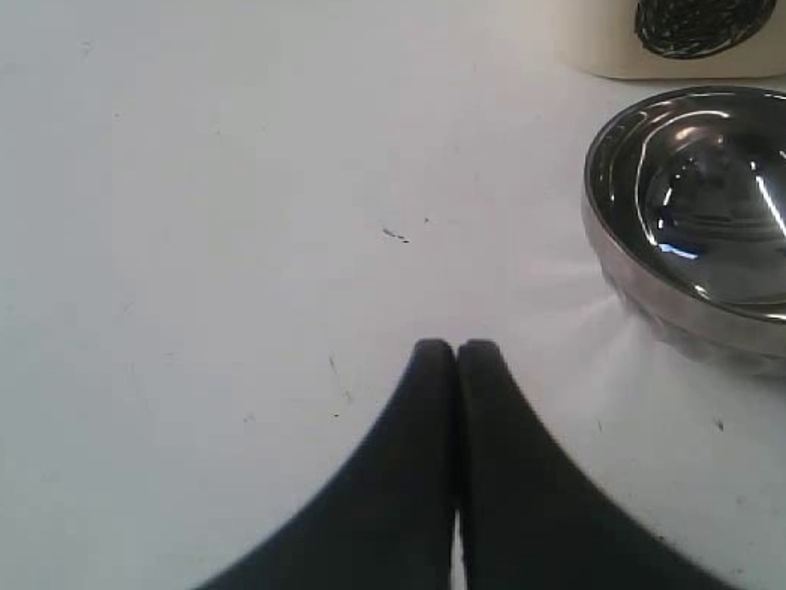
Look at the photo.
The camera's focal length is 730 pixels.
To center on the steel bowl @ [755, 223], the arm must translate right.
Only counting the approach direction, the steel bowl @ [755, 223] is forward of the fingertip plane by 14.1cm.
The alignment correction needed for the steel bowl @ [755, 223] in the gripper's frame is 10.8cm to the right and 2.9cm down.
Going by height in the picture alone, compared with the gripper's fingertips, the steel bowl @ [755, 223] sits higher.
